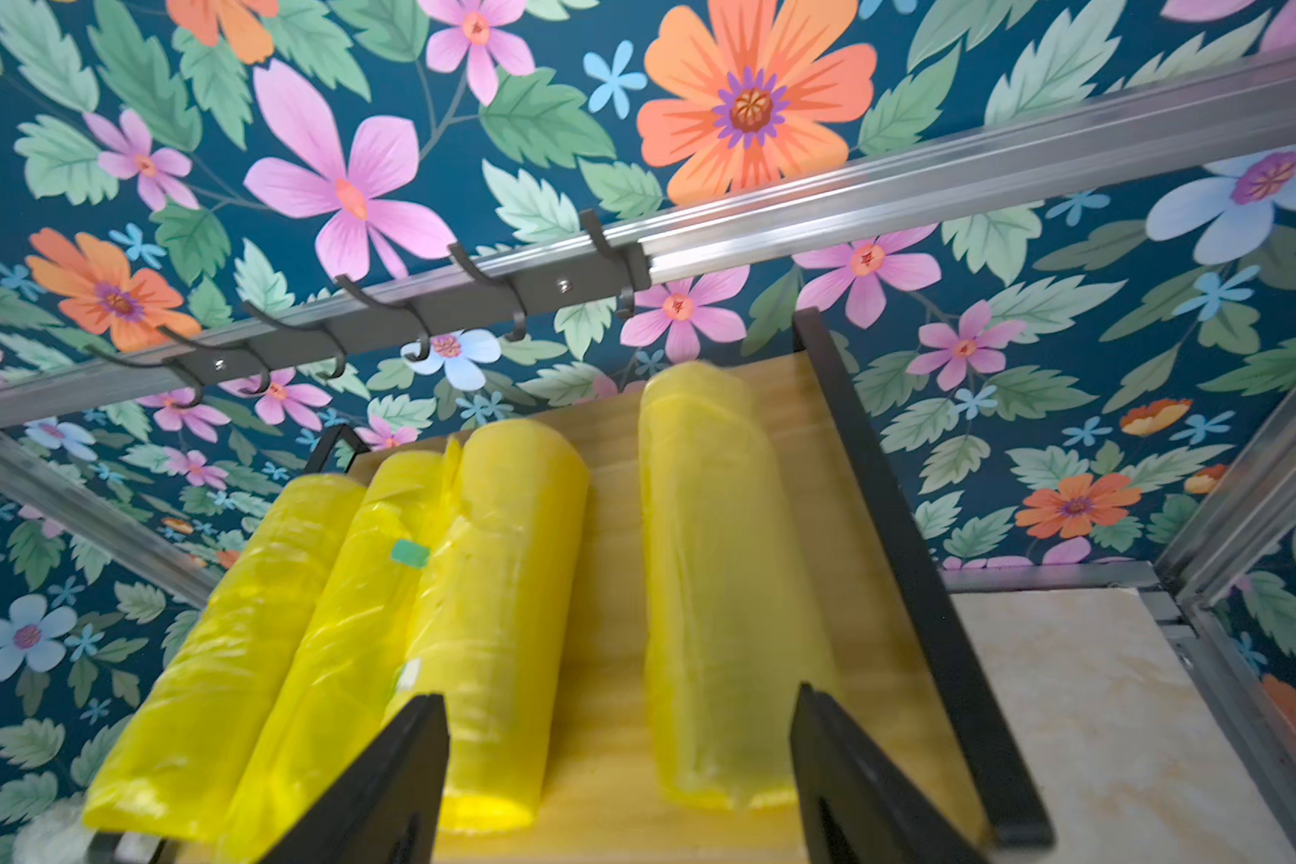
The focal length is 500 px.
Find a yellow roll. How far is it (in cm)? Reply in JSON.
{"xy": [738, 643], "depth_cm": 14.5}
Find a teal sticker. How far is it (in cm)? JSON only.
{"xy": [411, 553], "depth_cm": 19.9}
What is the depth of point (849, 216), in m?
0.269
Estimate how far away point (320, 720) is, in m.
0.157
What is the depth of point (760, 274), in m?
0.336
